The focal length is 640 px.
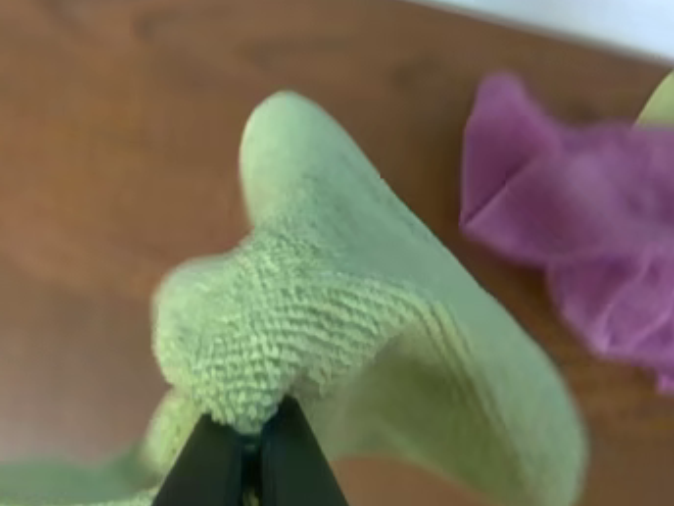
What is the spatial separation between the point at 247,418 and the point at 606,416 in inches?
19.93

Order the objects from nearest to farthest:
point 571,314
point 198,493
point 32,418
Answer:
point 198,493
point 32,418
point 571,314

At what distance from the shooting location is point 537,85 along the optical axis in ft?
2.007

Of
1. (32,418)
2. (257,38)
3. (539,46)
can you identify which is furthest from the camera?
(539,46)

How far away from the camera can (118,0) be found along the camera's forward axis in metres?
0.560

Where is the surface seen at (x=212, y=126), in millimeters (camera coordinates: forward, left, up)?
(541, 109, 110)

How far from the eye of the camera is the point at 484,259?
55.1 centimetres

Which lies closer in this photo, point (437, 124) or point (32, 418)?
point (32, 418)

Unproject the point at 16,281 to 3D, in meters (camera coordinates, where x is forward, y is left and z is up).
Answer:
(0.474, 0.253, -0.023)

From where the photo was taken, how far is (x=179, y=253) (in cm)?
50.4

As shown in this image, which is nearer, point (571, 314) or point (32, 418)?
point (32, 418)

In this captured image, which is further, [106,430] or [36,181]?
[36,181]

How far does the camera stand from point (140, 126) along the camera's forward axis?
0.528 metres

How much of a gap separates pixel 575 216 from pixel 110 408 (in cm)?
37.9

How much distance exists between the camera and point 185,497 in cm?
6.4

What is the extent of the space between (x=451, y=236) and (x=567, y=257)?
90 mm

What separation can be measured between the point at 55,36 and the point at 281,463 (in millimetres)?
571

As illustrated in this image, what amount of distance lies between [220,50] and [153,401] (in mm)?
313

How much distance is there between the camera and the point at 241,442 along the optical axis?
81mm

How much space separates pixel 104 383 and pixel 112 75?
267 millimetres

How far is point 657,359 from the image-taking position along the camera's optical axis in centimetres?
52.7

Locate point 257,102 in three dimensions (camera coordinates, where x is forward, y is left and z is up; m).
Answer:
(0.555, 0.071, 0.133)

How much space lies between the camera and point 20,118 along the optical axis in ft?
1.676
